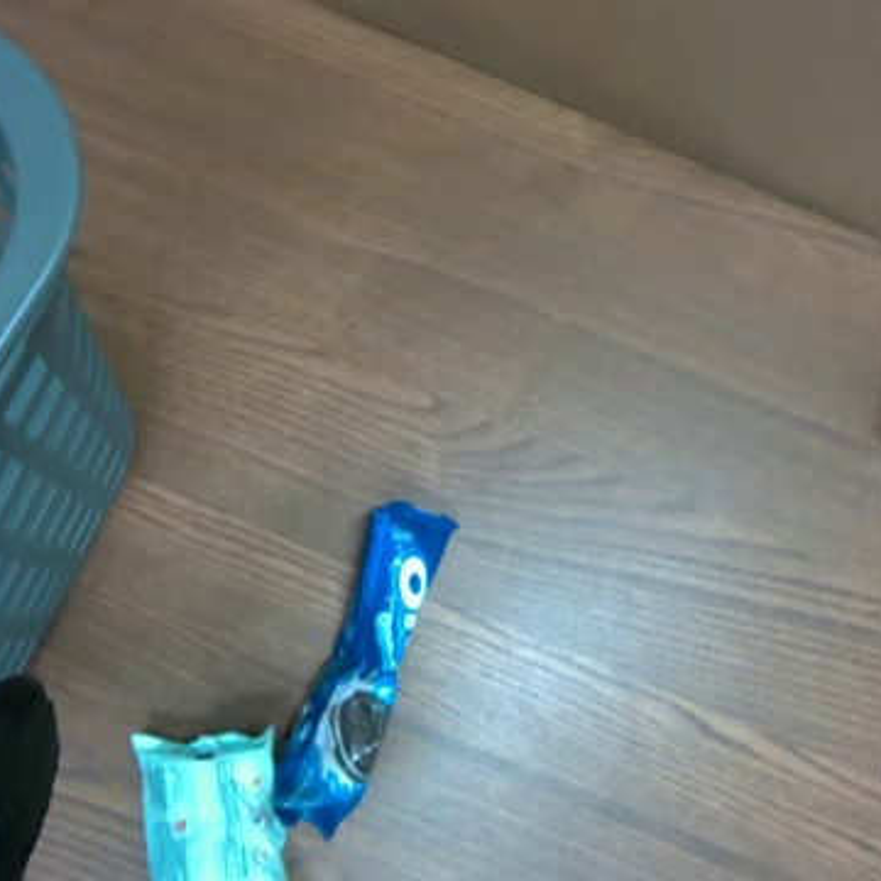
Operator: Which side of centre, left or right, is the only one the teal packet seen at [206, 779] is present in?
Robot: left
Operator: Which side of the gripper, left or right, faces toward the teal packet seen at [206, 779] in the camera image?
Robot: left
